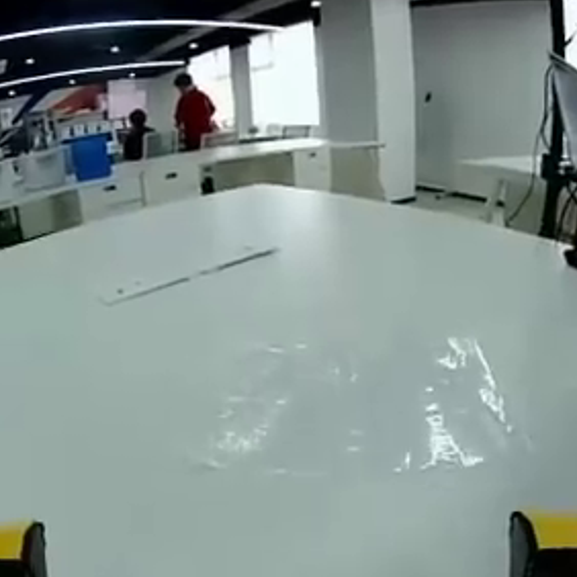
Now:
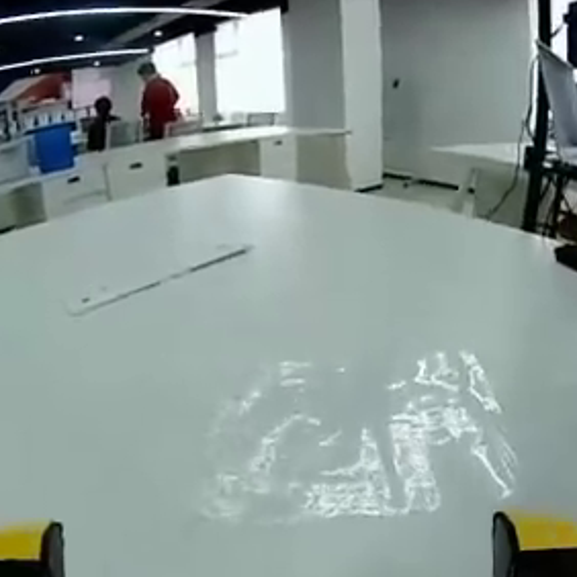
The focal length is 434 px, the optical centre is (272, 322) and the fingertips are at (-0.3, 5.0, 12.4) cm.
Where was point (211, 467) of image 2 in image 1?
[225, 457]
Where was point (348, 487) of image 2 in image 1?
[358, 478]
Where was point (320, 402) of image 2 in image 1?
[335, 393]
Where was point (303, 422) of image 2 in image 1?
[317, 412]
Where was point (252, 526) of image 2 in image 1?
[265, 516]
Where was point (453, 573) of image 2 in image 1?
[458, 569]
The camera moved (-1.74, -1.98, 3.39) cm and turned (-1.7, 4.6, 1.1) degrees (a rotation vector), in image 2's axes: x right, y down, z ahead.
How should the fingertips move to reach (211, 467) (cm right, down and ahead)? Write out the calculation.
Match in image 1: (225, 457)
Lens distortion: too large to triangulate
Depth by eye ≈ 28.5 cm
Right of the camera ≈ -4.2 cm
Down from the camera ≈ 10.0 cm
From the fingertips = (right, down, depth) − fingertips = (-4.2, 10.0, 28.5) − (-0.3, 5.0, 12.4) = (-3.9, 5.0, 16.1) cm
Is that point where the fingertips would close? no
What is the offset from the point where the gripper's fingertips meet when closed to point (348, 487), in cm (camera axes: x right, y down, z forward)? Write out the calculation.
Match in image 1: (358, 478)
Lens distortion: too large to triangulate
Depth by eye ≈ 26.4 cm
Right of the camera ≈ 4.9 cm
Down from the camera ≈ 10.7 cm
From the fingertips = (right, down, depth) − fingertips = (4.9, 10.7, 26.4) − (-0.3, 5.0, 12.4) = (5.2, 5.7, 14.0) cm
Is that point where the fingertips would close? no
